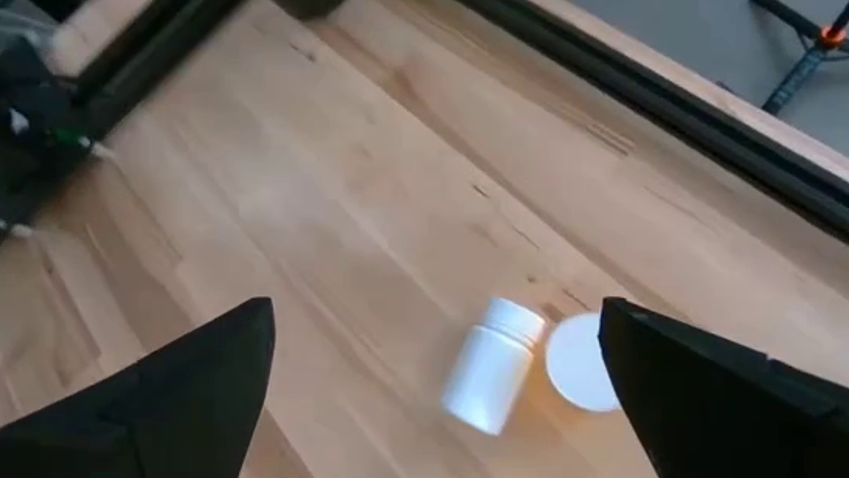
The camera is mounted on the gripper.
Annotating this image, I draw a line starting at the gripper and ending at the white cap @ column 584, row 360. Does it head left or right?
Right.
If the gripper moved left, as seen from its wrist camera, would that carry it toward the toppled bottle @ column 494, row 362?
No.
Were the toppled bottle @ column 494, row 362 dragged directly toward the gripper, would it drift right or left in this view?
Left.
